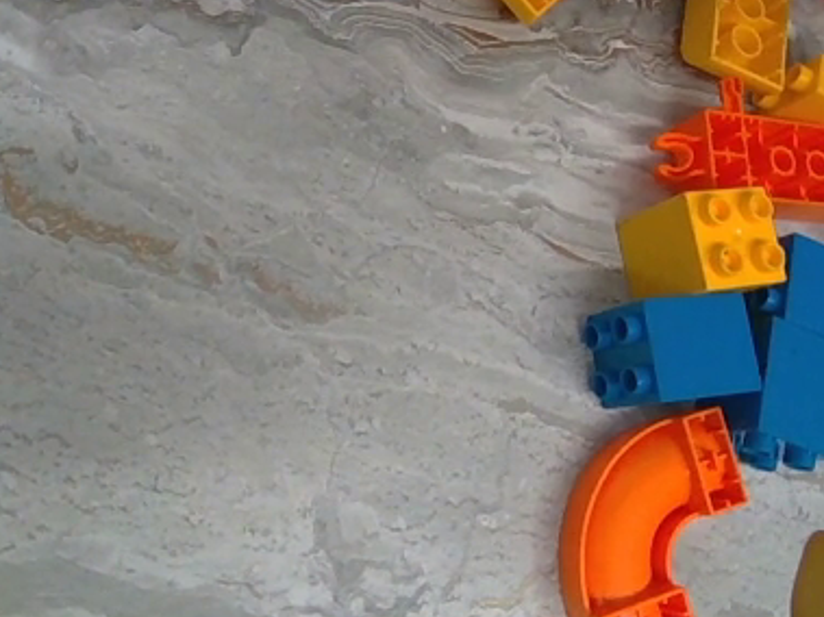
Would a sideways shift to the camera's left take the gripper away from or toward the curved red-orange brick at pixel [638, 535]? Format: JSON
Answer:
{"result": "away from"}
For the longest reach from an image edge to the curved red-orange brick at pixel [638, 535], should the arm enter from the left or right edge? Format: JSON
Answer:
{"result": "left"}
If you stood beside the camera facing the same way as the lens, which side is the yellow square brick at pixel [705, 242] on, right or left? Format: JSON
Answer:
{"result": "right"}
